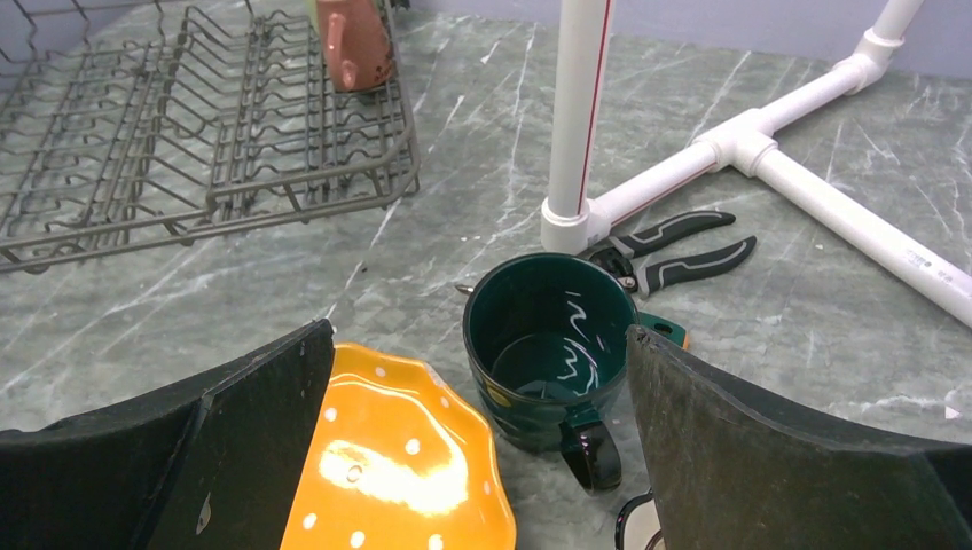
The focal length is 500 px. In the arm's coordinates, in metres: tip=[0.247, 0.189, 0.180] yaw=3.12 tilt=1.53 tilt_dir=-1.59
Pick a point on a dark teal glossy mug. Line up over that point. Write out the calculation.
Dark teal glossy mug: at (548, 317)
Going straight down, the gripper lands at: (502, 462)
Error right in the picture ≈ 0.028 m
Error up in the picture ≈ 0.094 m
Picture right, in the arm's axes = (cos(yaw), sin(yaw)) = (cos(3.12), sin(3.12)) = (-1.000, 0.022)
Picture up, in the arm's axes = (-sin(yaw), cos(yaw)) = (-0.022, -1.000)
Move = error right · picture right + error up · picture up = 0.028 · (-1.000, 0.022) + 0.094 · (-0.022, -1.000) = (-0.030, -0.093) m
New position = tip + move = (0.247, 0.189) + (-0.030, -0.093) = (0.217, 0.096) m
Distance to move = √((-0.030)² + (-0.093)²) = 0.098 m
Already lined up (within 0.02 m)? 0.098 ≥ 0.02, so no
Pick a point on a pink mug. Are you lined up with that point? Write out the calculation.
Pink mug: at (355, 45)
Going straight down, the gripper lands at: (502, 462)
Error right in the picture ≈ -0.138 m
Error up in the picture ≈ 0.382 m
Picture right, in the arm's axes = (cos(yaw), sin(yaw)) = (cos(3.12), sin(3.12)) = (-1.000, 0.022)
Picture up, in the arm's axes = (-sin(yaw), cos(yaw)) = (-0.022, -1.000)
Move = error right · picture right + error up · picture up = -0.138 · (-1.000, 0.022) + 0.382 · (-0.022, -1.000) = (0.130, -0.385) m
New position = tip + move = (0.247, 0.189) + (0.130, -0.385) = (0.377, -0.196) m
Distance to move = √(0.130² + (-0.385)²) = 0.406 m
Lined up (within 0.02 m)? 0.406 ≥ 0.02, so no
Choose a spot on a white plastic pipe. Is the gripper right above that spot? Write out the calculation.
White plastic pipe: at (879, 240)
Going straight down, the gripper lands at: (502, 462)
Error right in the picture ≈ 0.267 m
Error up in the picture ≈ 0.159 m
Picture right, in the arm's axes = (cos(yaw), sin(yaw)) = (cos(3.12), sin(3.12)) = (-1.000, 0.022)
Picture up, in the arm's axes = (-sin(yaw), cos(yaw)) = (-0.022, -1.000)
Move = error right · picture right + error up · picture up = 0.267 · (-1.000, 0.022) + 0.159 · (-0.022, -1.000) = (-0.270, -0.153) m
New position = tip + move = (0.247, 0.189) + (-0.270, -0.153) = (-0.023, 0.036) m
Distance to move = √((-0.270)² + (-0.153)²) = 0.310 m
Lined up (within 0.02 m)? 0.310 ≥ 0.02, so no
